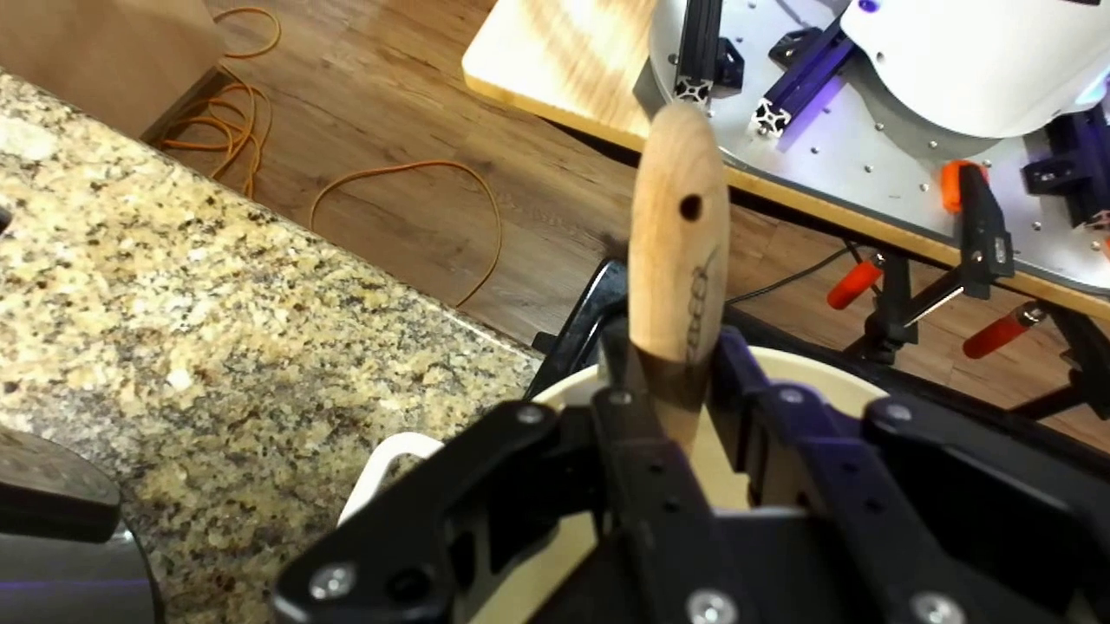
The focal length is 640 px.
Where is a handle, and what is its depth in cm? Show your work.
Pixel: (680, 198)
Edges: (628, 273), (724, 281)
Span in pixels = sqrt((724 - 628)**2 + (281 - 273)**2) = 96 px
True span ~ 2.2 cm
Distance from the camera = focal length * true span / span in pixels = 640 * 2.2 / 96 = 14.7 cm
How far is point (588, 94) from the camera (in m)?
0.485
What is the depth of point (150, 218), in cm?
46.3
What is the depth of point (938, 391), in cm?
45.2
